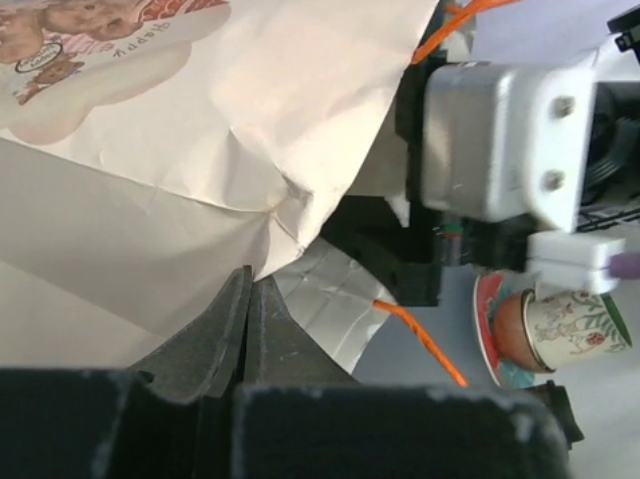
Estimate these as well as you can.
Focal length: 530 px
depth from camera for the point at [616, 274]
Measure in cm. About 14.1 cm.
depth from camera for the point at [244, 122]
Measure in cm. About 16.2 cm.
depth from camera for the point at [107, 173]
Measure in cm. About 15.9 cm.
